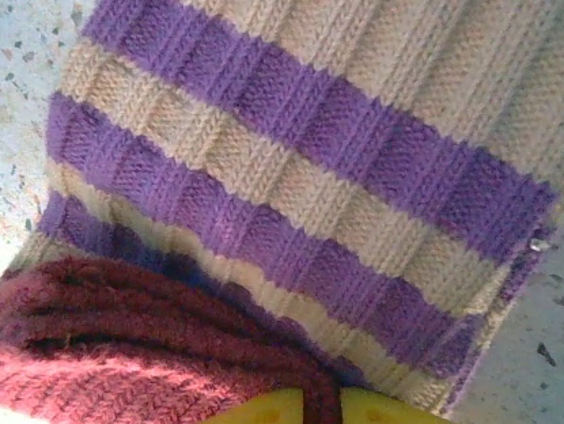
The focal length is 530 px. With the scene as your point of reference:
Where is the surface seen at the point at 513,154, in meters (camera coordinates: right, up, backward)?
(0.031, 0.008, -0.070)

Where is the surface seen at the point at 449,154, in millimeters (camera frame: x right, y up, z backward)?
(23, 8, -71)

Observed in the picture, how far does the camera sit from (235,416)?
0.258ft

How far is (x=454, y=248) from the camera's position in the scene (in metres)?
0.07

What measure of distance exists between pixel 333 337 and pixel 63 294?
0.141ft

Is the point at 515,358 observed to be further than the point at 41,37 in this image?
No

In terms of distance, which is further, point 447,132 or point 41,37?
point 41,37

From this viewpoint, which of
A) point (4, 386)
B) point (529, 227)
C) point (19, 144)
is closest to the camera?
point (529, 227)

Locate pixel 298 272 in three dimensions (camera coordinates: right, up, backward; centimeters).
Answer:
(0.3, -0.9, -8.2)

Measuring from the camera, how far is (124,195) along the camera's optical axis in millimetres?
88

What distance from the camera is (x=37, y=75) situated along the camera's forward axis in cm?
11.1

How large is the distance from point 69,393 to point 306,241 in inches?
1.89

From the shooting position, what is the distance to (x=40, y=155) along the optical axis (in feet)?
0.38

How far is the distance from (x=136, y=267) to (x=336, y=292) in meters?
0.03

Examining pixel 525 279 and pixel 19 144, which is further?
pixel 19 144

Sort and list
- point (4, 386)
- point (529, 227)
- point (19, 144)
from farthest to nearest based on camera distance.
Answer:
point (19, 144) → point (4, 386) → point (529, 227)

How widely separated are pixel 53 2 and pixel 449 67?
0.253ft

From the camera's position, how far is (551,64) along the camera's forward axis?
0.224 feet

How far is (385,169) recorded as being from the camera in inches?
2.92

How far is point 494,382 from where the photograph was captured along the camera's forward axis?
0.09m

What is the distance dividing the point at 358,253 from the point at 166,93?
3.8 centimetres

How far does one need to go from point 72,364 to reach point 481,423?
0.224ft

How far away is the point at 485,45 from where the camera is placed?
0.07 metres
